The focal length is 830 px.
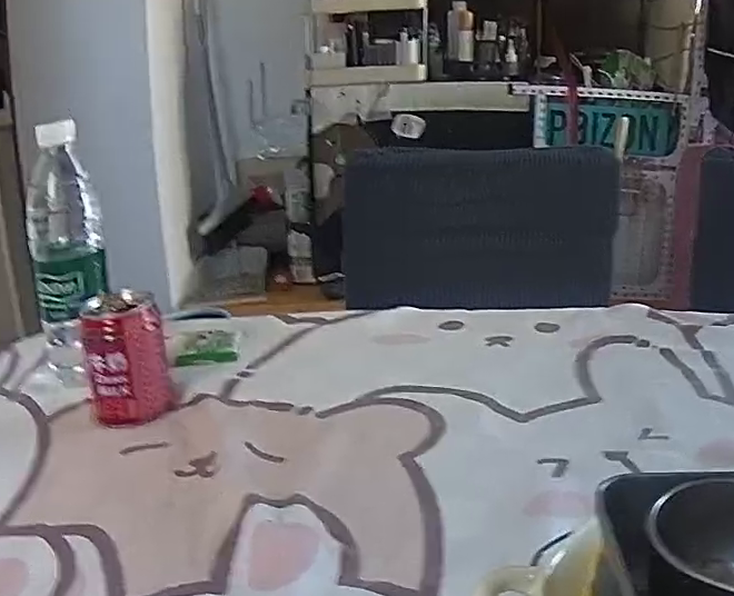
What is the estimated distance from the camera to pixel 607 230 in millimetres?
1184

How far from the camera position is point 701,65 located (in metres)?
2.080

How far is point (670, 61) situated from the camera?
223.9cm

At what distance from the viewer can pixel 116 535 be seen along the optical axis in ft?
1.619

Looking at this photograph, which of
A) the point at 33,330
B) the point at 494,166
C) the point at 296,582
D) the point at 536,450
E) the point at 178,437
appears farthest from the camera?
the point at 33,330

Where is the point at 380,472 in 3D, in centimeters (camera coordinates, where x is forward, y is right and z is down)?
(54.1, 0.9, 11.4)

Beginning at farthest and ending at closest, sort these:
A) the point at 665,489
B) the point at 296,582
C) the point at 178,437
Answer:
1. the point at 178,437
2. the point at 296,582
3. the point at 665,489

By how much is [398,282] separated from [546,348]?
48.9 centimetres

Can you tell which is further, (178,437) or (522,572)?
(178,437)

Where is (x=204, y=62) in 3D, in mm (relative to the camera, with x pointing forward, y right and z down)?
(2617, -543, -782)

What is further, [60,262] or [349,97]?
[349,97]

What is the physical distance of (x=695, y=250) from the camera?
4.099 ft

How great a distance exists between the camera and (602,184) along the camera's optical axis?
1162 millimetres

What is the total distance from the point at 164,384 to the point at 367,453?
0.186m

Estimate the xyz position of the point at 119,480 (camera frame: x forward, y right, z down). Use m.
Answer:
(0.557, -0.176, 0.119)

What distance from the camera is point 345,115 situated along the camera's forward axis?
235.6 centimetres

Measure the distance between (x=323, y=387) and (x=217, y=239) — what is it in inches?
80.46

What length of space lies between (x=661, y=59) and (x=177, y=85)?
1434 millimetres

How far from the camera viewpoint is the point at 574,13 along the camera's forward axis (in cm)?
252.1

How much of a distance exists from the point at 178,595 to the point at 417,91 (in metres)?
2.015

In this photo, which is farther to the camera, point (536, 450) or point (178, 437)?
point (178, 437)

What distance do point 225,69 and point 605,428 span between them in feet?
7.929

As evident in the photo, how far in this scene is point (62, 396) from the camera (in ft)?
2.298
